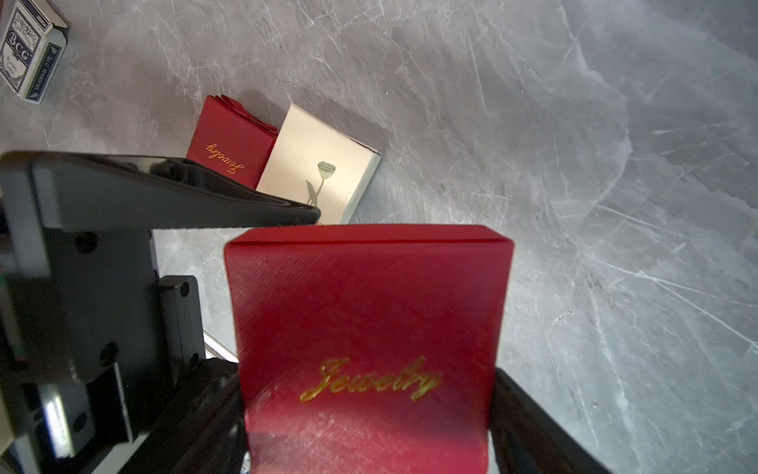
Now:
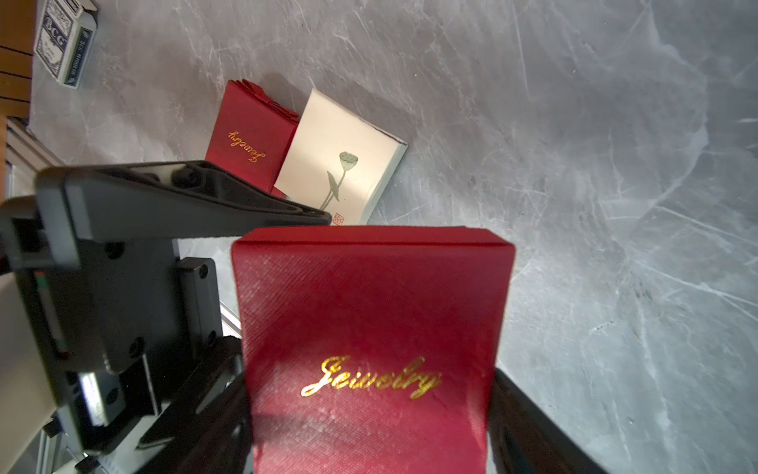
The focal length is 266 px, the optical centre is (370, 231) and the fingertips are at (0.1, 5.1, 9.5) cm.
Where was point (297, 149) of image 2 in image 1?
[276, 160]
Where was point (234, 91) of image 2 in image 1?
[213, 106]
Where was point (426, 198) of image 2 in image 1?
[401, 205]
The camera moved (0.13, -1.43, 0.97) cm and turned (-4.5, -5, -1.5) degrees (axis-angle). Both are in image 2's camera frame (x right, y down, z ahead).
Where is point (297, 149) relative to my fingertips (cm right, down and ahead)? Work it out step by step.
Match in image 1: (276, 160)
Lens distortion: small
With the camera's turn undone = (276, 160) rotated by (4.5, 5, 1.5) degrees = (302, 137)
Disparity in y = 137 - 149 = -12 px
Pixels from centre = 137 - 231 = -94 px
Depth = (focal length × move down - pixels from centre × move ahead) / disparity = (266 × (-1.43) - (-94) × 0.97) / (-12) = (-380.38 - (-91.18)) / (-12) = -289.2 / (-12) = 24.1 cm
Right of the camera ≈ -6.6 cm
Down from the camera ≈ -6.9 cm
From the fingertips = (right, down, depth) - fingertips = (-6.6, -6.9, 24.1) - (0.1, 5.1, 9.5) = (-6.7, -12.0, 14.6) cm
If I closed now, would that point be between the fingertips? no
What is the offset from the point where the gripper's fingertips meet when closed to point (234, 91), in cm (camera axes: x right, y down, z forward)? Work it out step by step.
Match in image 1: (213, 106)
Lens distortion: small
With the camera's turn undone = (213, 106) rotated by (4.5, 5, 1.5) degrees = (241, 82)
Disparity in y = 82 - 91 = -9 px, too small to triangulate
Estimated depth ≈ 24.6 cm
Right of the camera ≈ -12.6 cm
Down from the camera ≈ -12.0 cm
From the fingertips = (right, down, depth) - fingertips = (-12.6, -12.0, 24.6) - (0.1, 5.1, 9.5) = (-12.7, -17.1, 15.1) cm
If I closed now, would that point be between the fingertips? no
